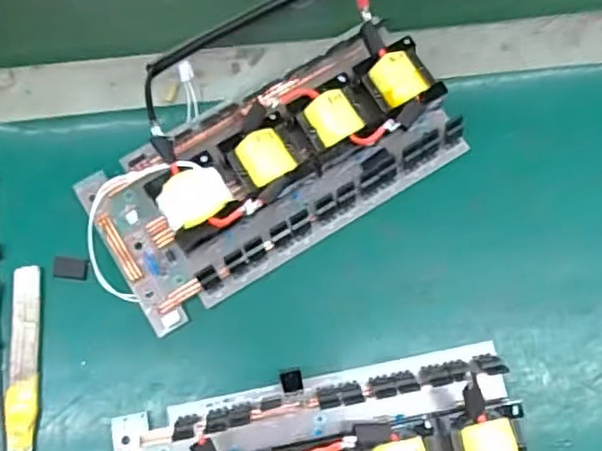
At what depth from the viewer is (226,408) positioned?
456 millimetres

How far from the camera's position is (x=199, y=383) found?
1.533 ft

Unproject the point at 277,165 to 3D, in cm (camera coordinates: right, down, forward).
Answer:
(-1.7, -4.4, 45.8)

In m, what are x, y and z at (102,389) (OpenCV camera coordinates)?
(-0.148, 0.123, 0.465)

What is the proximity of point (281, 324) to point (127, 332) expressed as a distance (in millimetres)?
117

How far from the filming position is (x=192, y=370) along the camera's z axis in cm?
46.8

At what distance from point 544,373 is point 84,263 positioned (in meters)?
0.363

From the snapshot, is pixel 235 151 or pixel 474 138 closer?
pixel 235 151

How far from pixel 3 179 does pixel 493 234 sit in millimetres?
396

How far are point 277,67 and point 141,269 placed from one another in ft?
0.666

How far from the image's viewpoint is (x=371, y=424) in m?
0.447

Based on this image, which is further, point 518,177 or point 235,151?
point 518,177

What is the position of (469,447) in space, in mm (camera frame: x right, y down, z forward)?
(113, 150, 415)

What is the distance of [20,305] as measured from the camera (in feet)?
1.559

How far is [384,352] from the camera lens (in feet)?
1.581

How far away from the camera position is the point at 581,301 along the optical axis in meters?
0.488

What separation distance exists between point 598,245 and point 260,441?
1.019 feet

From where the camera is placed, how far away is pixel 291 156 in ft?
1.528

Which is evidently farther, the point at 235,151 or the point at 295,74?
the point at 295,74

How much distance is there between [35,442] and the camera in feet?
1.493

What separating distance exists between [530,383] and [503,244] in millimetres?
109
